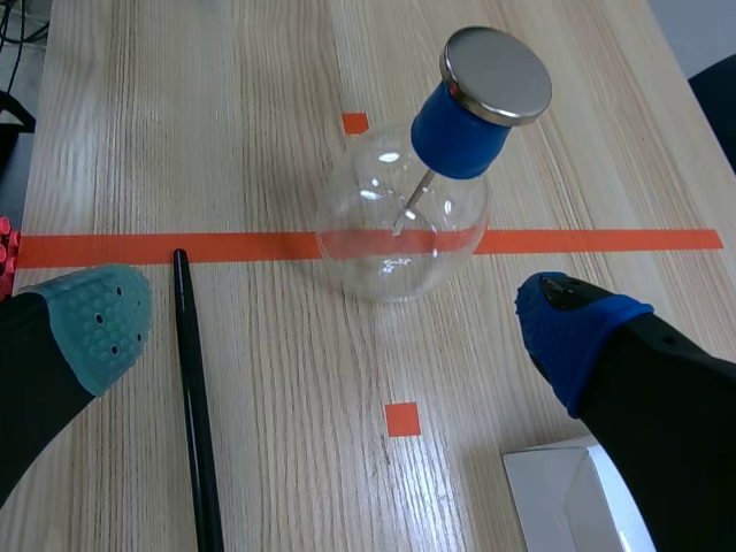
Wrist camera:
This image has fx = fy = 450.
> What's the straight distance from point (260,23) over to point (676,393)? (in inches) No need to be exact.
15in
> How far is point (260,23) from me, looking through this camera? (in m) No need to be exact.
0.36m
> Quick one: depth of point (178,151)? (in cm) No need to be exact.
30cm
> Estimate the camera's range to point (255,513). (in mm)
230mm
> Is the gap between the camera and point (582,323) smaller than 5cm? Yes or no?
No
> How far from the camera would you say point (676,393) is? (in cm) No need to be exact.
7cm
